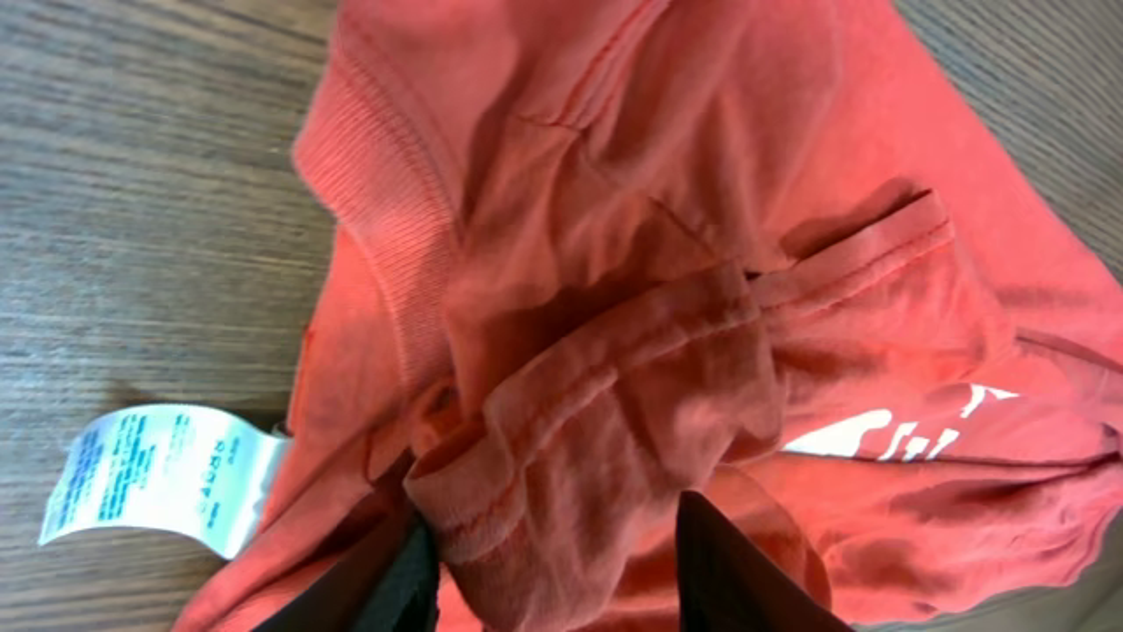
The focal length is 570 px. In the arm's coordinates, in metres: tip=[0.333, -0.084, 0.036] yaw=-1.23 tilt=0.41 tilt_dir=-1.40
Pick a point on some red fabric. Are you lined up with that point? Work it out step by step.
Red fabric: at (704, 246)
Where the gripper would land: (540, 487)
Offset right in the image ~ 0.056 m
Offset up in the image ~ 0.025 m
Image right, in the arm's axes = (cos(yaw), sin(yaw)) = (cos(-1.23), sin(-1.23)) = (0.334, -0.942)
Image up, in the arm's axes = (-sin(yaw), cos(yaw)) = (0.942, 0.334)
Move = offset right * image right + offset up * image up = 0.056 * (0.334, -0.942) + 0.025 * (0.942, 0.334) = (0.042, -0.044) m
Goal = tip + move = (0.333, -0.084) + (0.042, -0.044) = (0.375, -0.128) m
Length of the move = sqrt(0.042**2 + (-0.044)**2) = 0.061 m
Lined up (within 0.02 m)? 0.061 >= 0.02, so no
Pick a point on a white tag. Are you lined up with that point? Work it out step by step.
White tag: at (169, 471)
Where the gripper would land: (540, 487)
Offset right in the image ~ -0.066 m
Offset up in the image ~ -0.009 m, after correcting for the viewing angle (in raw pixels, the point is above the landing spot)
Image right, in the arm's axes = (cos(yaw), sin(yaw)) = (cos(-1.23), sin(-1.23)) = (0.334, -0.942)
Image up, in the arm's axes = (-sin(yaw), cos(yaw)) = (0.942, 0.334)
Move = offset right * image right + offset up * image up = -0.066 * (0.334, -0.942) + (-0.009) * (0.942, 0.334) = (-0.031, 0.059) m
Goal = tip + move = (0.333, -0.084) + (-0.031, 0.059) = (0.302, -0.025) m
Length of the move = sqrt((-0.031)**2 + 0.059**2) = 0.067 m
Lined up (within 0.02 m)? 0.067 >= 0.02, so no
